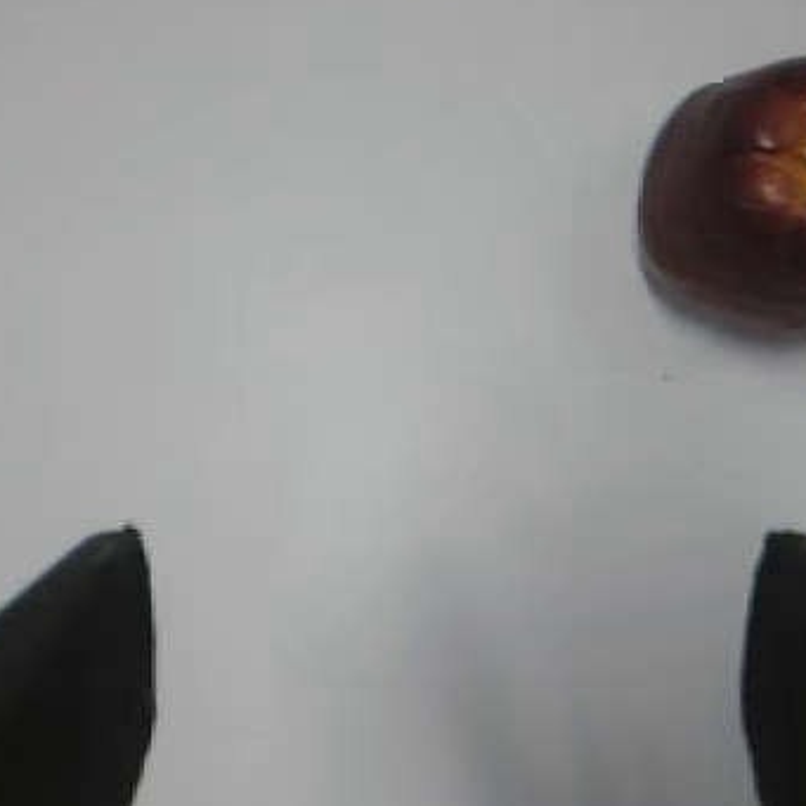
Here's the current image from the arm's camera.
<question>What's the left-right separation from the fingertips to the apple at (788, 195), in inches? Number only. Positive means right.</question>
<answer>3.1</answer>
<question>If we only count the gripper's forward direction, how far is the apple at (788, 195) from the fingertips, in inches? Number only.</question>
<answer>6.2</answer>
